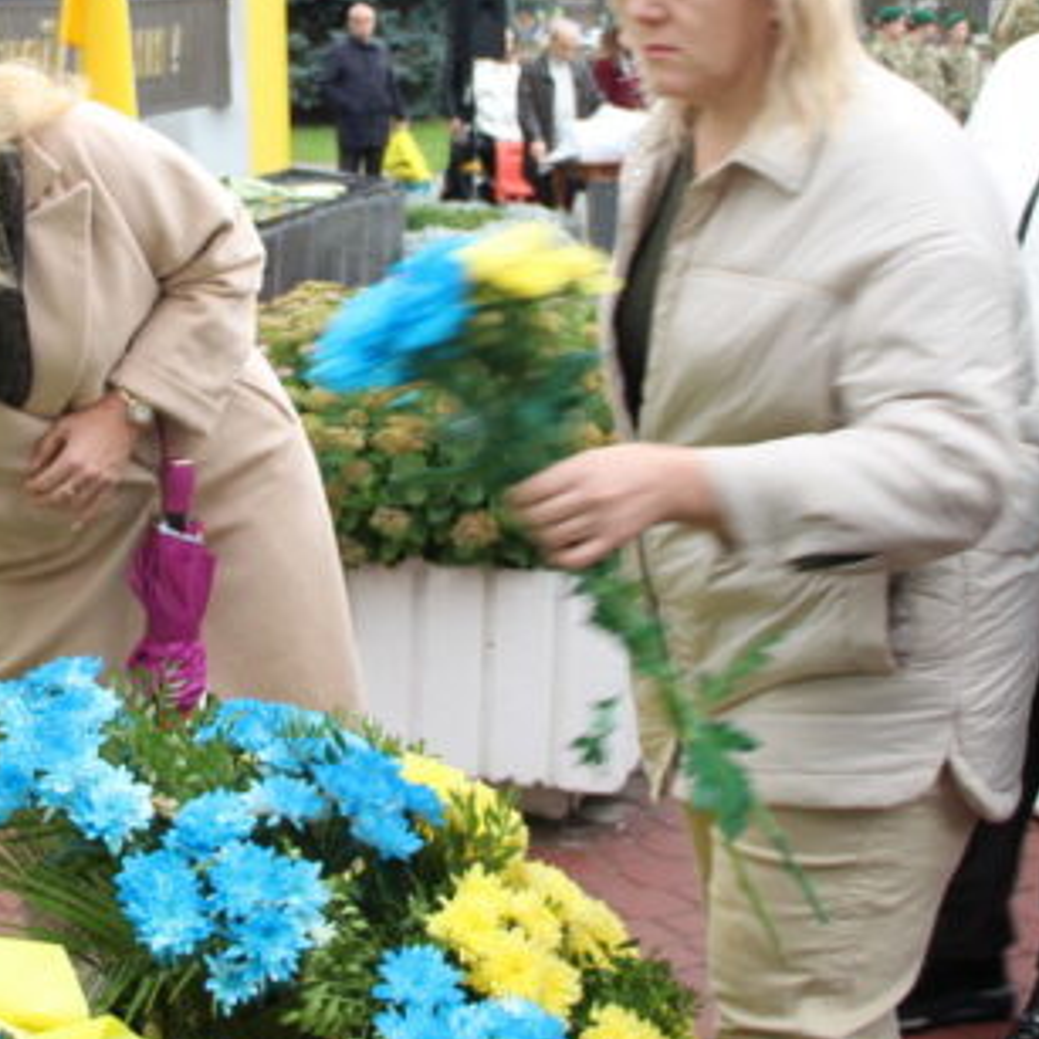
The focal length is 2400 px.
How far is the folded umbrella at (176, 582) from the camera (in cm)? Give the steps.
Opposite edges: (181, 458), (163, 696)
True size: about 33.0 cm
Apparent size = sqrt((181 - 163)^2 + (696 - 458)^2) = 239 px
Distance from the camera = focal length * true size / apparent size = 2400 * 33.0 / 239 = 331.4 cm
